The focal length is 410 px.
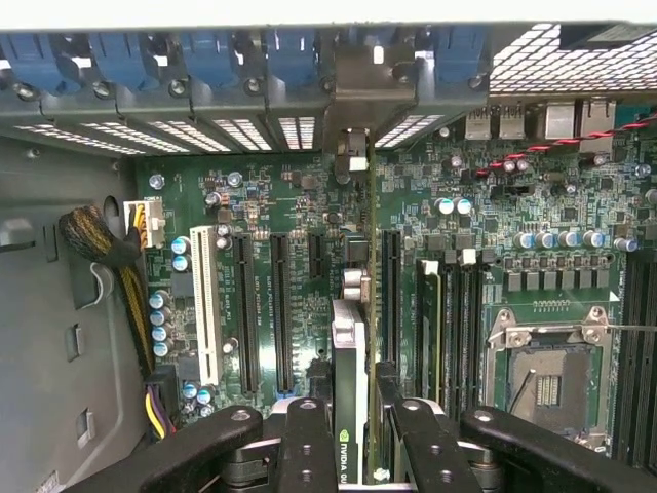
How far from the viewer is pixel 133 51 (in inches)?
3.73

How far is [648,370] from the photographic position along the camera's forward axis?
0.792 feet

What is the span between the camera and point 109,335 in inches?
7.76

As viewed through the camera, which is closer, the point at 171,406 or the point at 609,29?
the point at 609,29

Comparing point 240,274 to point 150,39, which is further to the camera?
point 240,274

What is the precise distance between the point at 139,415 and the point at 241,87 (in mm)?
196

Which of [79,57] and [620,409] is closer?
[79,57]

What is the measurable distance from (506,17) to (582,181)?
19.3cm

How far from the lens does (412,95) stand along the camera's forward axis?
111mm

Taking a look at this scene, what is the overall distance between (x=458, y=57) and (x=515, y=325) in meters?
0.182

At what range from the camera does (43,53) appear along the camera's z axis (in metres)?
0.094

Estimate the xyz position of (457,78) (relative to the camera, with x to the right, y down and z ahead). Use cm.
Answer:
(3.4, -4.5, 10.5)

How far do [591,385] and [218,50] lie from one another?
0.889 feet

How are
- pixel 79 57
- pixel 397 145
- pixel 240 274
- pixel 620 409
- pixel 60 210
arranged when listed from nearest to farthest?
pixel 79 57
pixel 60 210
pixel 397 145
pixel 240 274
pixel 620 409

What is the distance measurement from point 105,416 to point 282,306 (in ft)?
0.331

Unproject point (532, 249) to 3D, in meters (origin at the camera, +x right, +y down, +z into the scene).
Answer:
(0.118, -0.001, 0.231)

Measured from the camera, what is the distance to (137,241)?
0.587 feet

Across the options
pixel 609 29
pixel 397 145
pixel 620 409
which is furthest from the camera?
pixel 620 409

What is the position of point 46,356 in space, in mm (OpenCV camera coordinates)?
(-106, 40, 151)

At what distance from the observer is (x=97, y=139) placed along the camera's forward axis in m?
0.148

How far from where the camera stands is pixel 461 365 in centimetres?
23.6

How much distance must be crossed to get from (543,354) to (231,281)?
0.614 feet

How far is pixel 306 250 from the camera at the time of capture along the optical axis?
0.741ft
